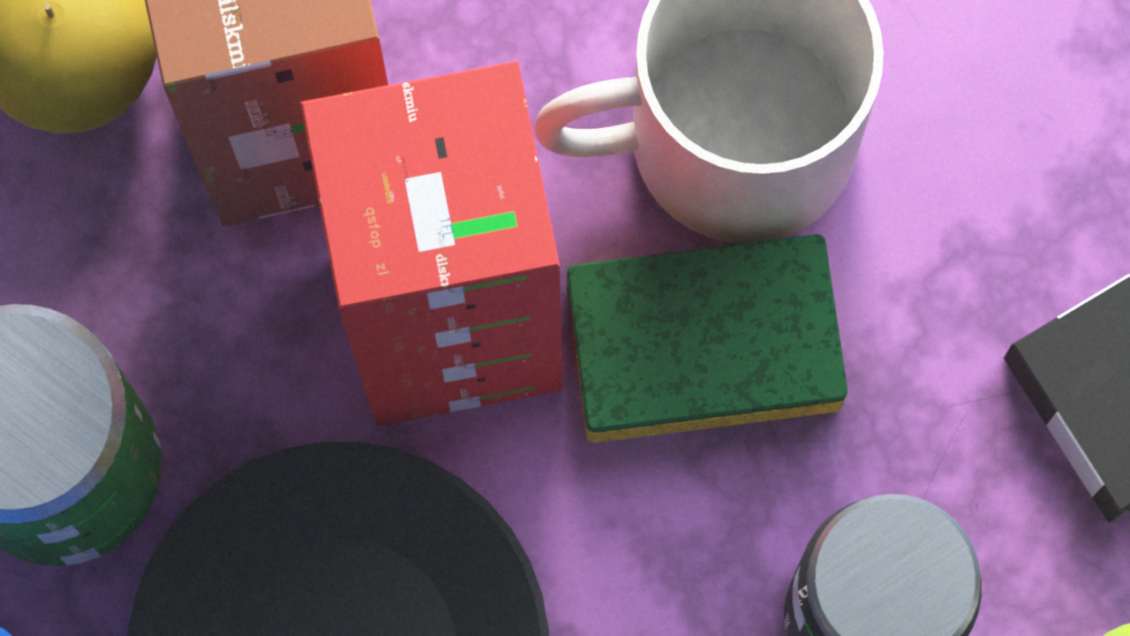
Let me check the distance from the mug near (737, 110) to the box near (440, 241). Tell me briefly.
~24 centimetres

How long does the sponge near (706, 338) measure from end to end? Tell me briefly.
I make the sponge near (706, 338) about 9 centimetres.

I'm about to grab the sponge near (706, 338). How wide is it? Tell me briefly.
6 centimetres or so.

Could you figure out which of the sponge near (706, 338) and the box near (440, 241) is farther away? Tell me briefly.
The sponge is the more distant one.

